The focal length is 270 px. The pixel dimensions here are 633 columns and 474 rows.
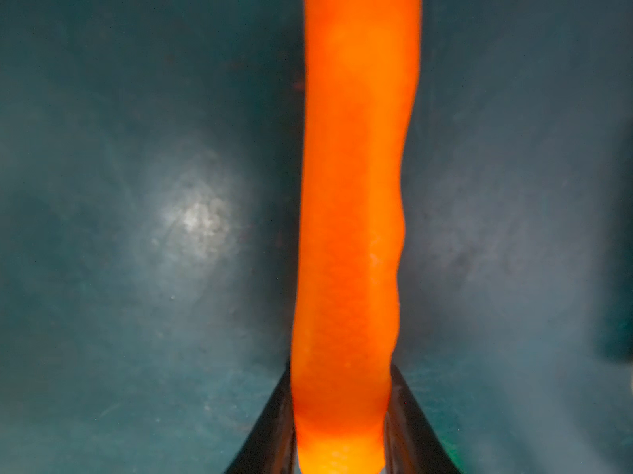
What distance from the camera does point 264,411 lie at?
7.5 cm

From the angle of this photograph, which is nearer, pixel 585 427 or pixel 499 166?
pixel 499 166

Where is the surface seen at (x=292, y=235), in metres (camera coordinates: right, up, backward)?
(-0.006, 0.000, -0.068)

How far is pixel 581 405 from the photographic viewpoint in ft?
0.39

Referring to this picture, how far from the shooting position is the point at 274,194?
0.06 m

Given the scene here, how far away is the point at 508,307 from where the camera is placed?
3.31 inches

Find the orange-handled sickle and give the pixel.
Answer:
[352, 184]

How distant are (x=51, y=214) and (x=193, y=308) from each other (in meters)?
0.04

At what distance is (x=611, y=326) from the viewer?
9.2 centimetres

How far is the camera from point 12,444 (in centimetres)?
10.7

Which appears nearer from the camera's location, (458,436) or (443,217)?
(443,217)

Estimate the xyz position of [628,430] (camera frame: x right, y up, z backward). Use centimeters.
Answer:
(16.6, -9.6, -13.4)

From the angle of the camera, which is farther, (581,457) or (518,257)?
(581,457)

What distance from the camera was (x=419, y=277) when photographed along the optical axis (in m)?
0.08

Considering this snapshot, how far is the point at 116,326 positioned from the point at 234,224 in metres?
0.05

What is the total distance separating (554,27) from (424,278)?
5.8 centimetres

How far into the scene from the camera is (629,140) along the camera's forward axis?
5.9cm

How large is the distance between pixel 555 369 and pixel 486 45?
0.387ft
